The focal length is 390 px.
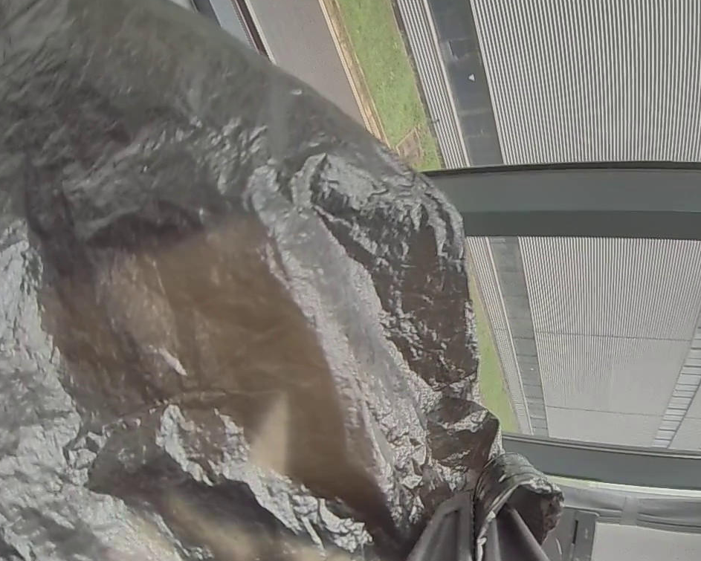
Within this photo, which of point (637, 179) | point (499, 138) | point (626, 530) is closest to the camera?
point (637, 179)

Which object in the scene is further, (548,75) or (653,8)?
(548,75)

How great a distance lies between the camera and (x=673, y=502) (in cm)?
127.8

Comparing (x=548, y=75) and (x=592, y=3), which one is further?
(x=548, y=75)

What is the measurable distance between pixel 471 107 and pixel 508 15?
0.201 metres

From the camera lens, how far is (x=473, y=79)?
691 millimetres

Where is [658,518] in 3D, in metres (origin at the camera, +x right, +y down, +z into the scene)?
(1.484, 1.243, 1.316)

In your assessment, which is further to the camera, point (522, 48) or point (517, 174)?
point (517, 174)

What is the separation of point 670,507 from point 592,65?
2066mm

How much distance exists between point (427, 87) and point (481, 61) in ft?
0.429

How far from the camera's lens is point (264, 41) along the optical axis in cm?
82.3

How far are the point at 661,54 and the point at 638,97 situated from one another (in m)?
0.091

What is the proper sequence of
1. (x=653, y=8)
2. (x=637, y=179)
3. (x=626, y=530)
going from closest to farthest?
1. (x=653, y=8)
2. (x=637, y=179)
3. (x=626, y=530)

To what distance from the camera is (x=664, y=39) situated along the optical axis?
0.451 metres

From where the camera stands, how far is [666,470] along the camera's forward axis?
125.3 centimetres

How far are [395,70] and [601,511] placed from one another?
2.143 m

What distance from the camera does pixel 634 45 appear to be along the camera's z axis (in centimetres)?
48.9

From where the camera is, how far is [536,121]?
2.232 ft

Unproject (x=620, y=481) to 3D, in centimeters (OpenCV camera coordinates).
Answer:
(118.8, 94.7, 133.7)

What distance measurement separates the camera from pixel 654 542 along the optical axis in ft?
4.120

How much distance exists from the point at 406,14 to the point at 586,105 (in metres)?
0.391

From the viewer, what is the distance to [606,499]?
4.853 feet

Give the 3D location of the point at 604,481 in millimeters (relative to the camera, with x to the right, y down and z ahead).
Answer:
(1126, 953, 1379)
